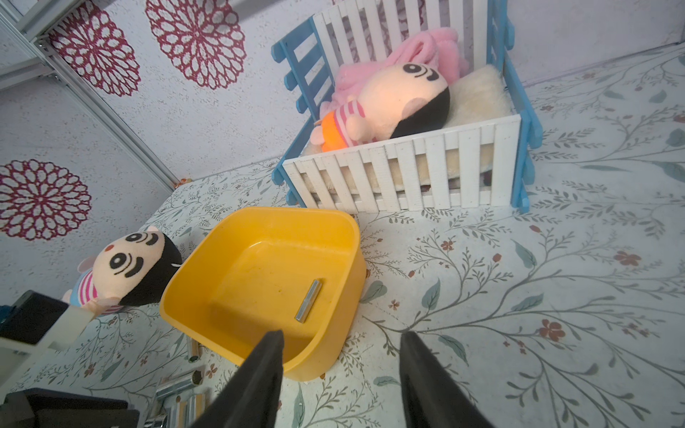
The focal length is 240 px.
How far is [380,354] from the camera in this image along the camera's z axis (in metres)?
0.22

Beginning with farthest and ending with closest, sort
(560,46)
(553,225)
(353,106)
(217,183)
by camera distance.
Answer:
1. (217,183)
2. (560,46)
3. (353,106)
4. (553,225)

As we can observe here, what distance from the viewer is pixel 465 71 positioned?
39.6cm

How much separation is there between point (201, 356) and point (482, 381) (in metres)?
0.31

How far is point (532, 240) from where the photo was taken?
0.24 m

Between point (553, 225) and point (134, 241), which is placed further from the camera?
point (134, 241)

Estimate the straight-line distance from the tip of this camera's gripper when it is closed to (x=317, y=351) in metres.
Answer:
0.11

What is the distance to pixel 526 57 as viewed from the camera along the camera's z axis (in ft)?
1.45

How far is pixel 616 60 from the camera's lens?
0.39m

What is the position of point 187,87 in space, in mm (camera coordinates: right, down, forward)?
(-377, -283, 596)

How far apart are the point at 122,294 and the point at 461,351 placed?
1.445 feet

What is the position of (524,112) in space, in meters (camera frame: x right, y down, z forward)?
(0.169, -0.083, 0.218)

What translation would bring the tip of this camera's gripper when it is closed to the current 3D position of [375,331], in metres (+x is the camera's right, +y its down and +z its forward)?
(0.036, 0.063, 0.144)

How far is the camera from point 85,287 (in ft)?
1.23

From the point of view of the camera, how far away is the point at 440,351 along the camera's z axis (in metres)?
0.21

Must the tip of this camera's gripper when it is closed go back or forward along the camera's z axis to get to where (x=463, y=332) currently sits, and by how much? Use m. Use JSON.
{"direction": "forward", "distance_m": 0.115}

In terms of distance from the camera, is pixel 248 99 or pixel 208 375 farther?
pixel 248 99

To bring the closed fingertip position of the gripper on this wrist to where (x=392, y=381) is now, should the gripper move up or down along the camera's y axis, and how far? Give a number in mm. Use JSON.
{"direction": "down", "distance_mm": 87}

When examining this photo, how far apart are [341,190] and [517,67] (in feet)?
1.38

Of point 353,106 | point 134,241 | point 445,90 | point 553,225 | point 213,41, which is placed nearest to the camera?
point 553,225

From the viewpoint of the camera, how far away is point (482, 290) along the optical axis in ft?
0.75

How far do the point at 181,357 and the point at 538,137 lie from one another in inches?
17.82

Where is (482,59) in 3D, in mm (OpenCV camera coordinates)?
(243, -236, 403)

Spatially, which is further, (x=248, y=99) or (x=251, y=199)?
(x=248, y=99)

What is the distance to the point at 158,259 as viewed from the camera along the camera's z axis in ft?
1.25

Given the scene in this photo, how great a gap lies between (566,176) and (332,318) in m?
0.30

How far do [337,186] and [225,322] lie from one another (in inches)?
8.85
